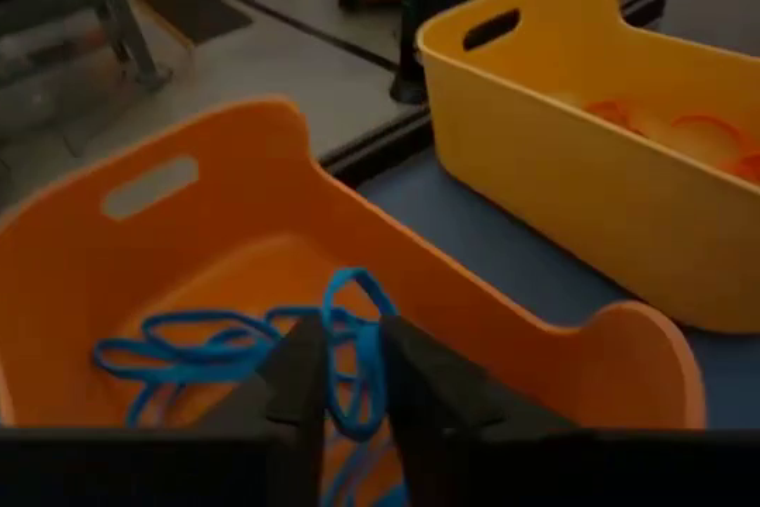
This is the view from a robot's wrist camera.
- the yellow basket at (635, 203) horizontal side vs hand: right
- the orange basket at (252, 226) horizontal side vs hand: left
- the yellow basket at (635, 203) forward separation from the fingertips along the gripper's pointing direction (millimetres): 71
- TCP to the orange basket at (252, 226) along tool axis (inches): 5.6
